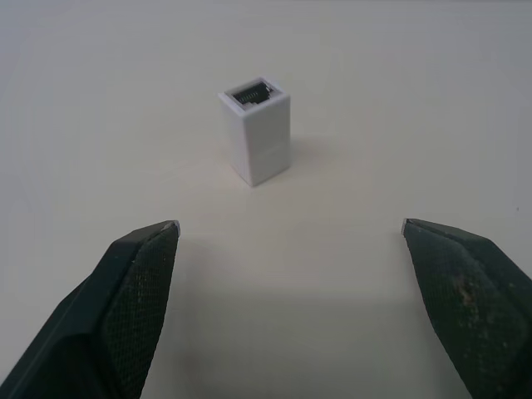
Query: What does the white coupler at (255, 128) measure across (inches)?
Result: 0.9 inches
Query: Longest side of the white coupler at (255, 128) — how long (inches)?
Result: 1.5 inches
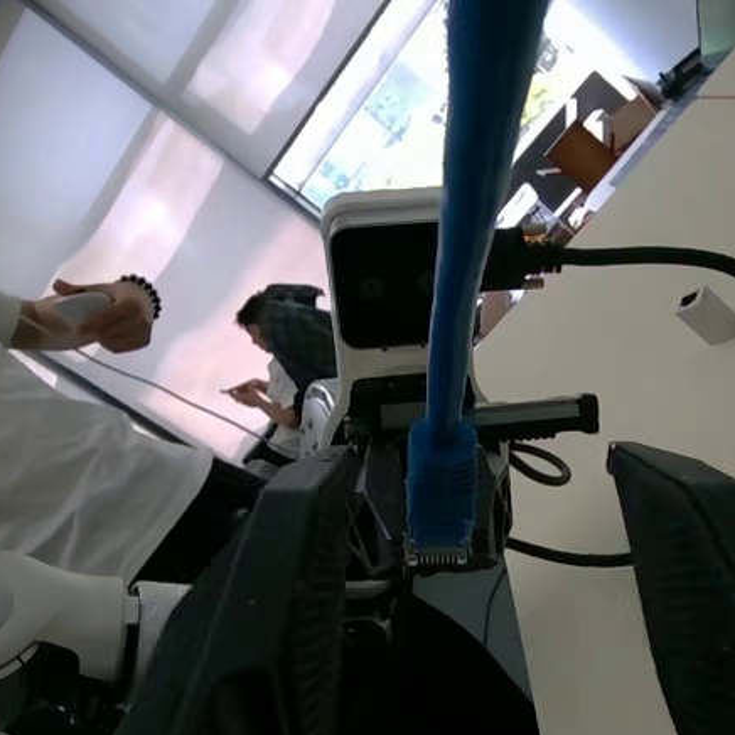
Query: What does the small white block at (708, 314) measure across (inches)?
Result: 0.9 inches
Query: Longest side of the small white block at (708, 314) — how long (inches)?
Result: 1.5 inches
